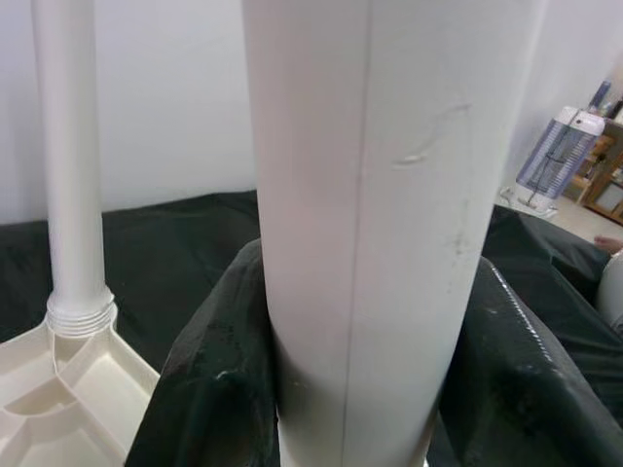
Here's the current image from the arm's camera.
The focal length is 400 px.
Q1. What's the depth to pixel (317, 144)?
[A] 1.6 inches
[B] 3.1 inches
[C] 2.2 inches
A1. [C] 2.2 inches

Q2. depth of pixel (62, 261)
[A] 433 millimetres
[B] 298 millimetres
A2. [B] 298 millimetres

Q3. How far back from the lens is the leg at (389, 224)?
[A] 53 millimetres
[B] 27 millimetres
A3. [A] 53 millimetres

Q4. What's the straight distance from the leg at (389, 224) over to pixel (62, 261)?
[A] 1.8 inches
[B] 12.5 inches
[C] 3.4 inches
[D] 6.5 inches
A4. [B] 12.5 inches

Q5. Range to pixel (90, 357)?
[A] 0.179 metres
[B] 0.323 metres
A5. [B] 0.323 metres

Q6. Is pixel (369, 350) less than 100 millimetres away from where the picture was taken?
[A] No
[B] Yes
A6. [B] Yes

